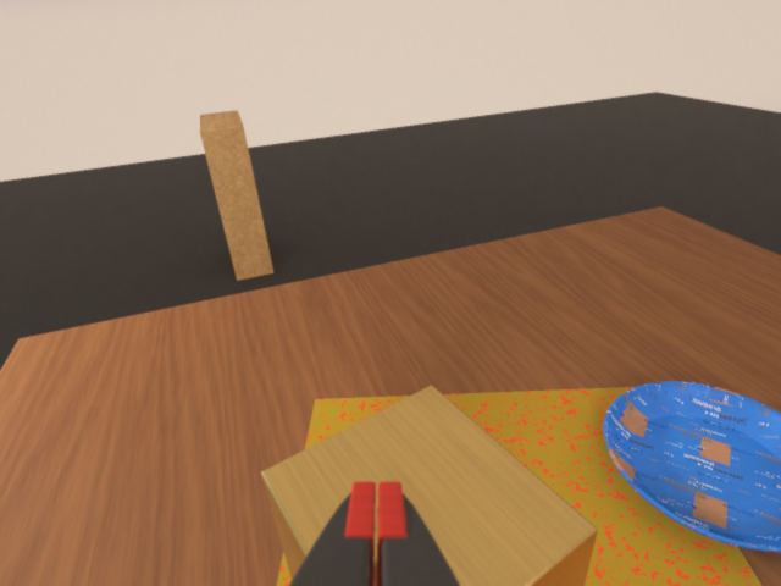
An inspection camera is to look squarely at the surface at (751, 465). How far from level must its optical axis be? 90 deg.
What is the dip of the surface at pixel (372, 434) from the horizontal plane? 0 deg.
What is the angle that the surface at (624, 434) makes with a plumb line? 55 deg.
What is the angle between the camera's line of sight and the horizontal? 30 deg.
